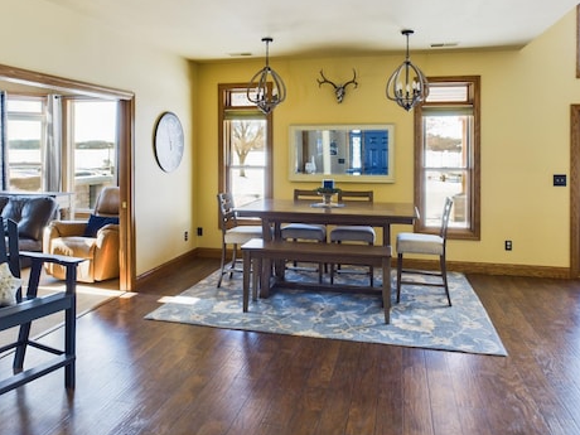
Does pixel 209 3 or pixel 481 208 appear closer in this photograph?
pixel 209 3

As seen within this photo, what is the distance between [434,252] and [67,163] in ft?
18.5

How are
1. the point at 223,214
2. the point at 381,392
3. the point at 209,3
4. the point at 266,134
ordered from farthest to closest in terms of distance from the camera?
1. the point at 266,134
2. the point at 223,214
3. the point at 209,3
4. the point at 381,392

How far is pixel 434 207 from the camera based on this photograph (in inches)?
227

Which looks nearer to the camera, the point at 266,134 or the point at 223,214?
the point at 223,214

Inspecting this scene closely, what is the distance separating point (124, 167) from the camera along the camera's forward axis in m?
4.77

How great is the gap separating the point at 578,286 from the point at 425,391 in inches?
123

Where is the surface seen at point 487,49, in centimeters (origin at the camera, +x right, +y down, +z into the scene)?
(218, -186, 533)

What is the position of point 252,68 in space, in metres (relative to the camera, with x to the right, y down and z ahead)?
(-0.47, -1.87, 6.02)

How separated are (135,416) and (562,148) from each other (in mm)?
5001

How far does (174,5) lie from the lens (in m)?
3.70

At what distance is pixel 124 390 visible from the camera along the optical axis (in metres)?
2.85

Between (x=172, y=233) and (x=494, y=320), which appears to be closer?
(x=494, y=320)

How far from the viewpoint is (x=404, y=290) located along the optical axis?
4.98 meters

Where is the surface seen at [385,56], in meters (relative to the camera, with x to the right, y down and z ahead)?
(1.11, -1.89, 5.63)

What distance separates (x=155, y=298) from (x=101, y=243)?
0.94 m

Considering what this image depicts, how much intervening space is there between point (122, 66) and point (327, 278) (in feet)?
9.92

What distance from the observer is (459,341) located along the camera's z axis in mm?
3623

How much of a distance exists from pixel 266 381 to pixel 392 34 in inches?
134

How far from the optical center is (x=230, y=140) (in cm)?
629

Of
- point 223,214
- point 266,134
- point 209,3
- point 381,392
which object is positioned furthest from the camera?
point 266,134

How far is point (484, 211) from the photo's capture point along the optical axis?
5.58 metres

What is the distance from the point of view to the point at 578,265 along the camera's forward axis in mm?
5427
